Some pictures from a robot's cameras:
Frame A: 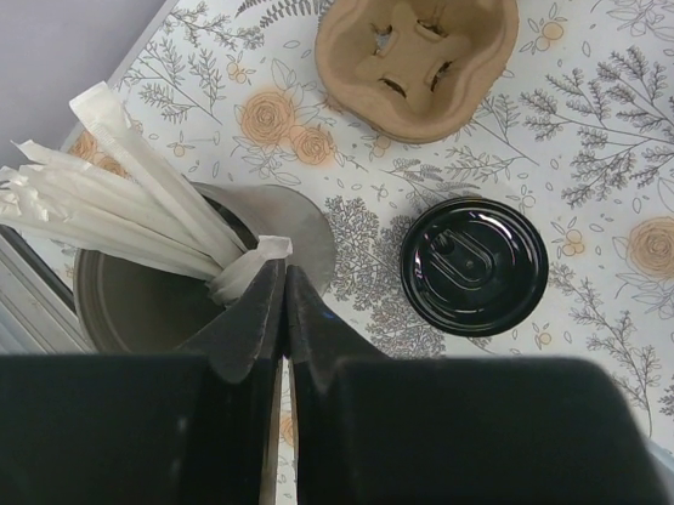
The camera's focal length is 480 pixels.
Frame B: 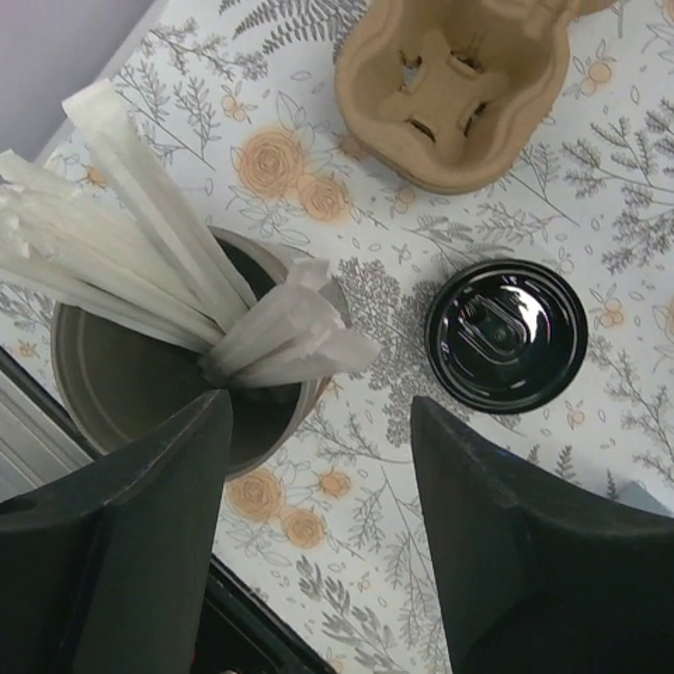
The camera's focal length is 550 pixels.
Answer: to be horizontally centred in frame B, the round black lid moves left.
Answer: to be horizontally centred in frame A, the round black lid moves left.
